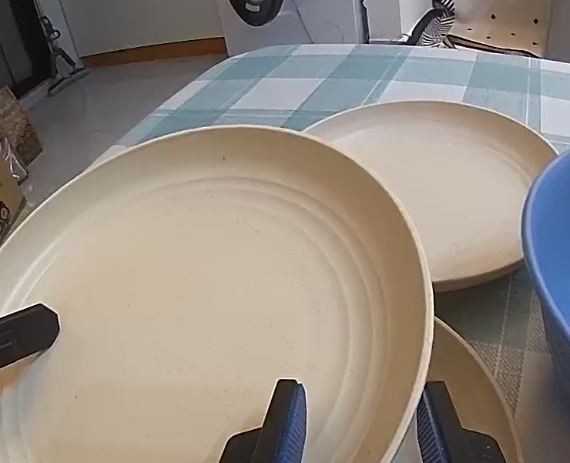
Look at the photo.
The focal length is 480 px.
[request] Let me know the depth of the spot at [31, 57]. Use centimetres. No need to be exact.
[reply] 229
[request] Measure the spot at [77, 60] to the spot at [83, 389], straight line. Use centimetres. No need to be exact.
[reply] 287
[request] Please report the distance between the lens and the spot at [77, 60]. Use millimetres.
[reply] 2532
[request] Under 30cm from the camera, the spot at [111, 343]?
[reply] Yes.
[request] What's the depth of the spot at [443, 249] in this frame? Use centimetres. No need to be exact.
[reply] 26
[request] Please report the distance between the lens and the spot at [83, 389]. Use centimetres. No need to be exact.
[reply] 17
